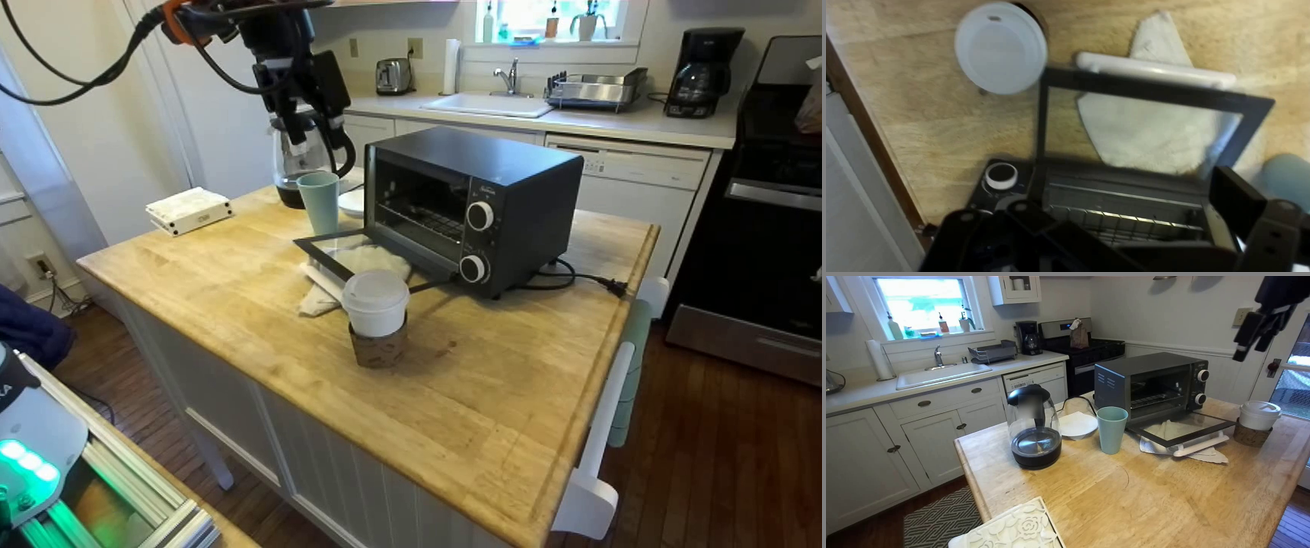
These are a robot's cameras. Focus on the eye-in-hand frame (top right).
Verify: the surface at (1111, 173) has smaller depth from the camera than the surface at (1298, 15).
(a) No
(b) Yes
a
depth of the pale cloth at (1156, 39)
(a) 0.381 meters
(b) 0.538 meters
a
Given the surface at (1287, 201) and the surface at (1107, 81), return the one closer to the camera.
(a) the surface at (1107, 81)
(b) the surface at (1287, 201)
b
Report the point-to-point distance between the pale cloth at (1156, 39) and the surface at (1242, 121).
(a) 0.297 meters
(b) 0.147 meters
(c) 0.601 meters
b
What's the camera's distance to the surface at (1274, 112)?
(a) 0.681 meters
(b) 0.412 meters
b
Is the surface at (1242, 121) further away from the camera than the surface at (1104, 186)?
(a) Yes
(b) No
b
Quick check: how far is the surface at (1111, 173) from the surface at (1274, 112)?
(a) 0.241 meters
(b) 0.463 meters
a
